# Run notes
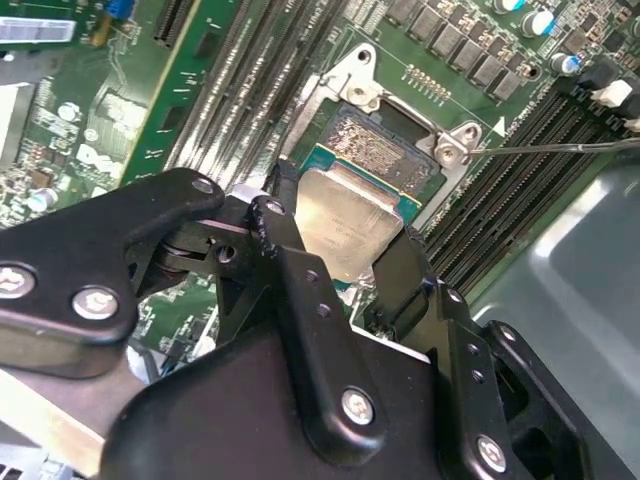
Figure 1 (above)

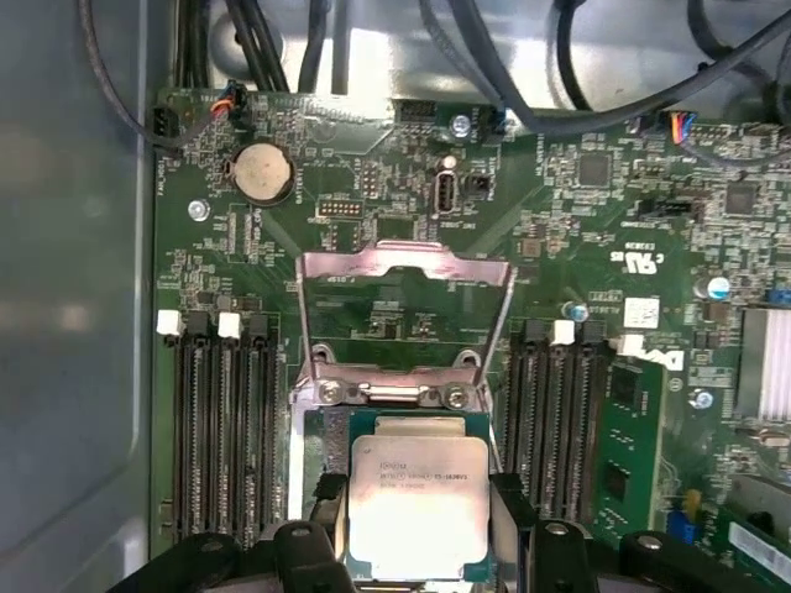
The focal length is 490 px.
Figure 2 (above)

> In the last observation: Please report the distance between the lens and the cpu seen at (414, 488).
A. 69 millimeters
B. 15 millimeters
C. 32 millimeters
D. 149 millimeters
D.
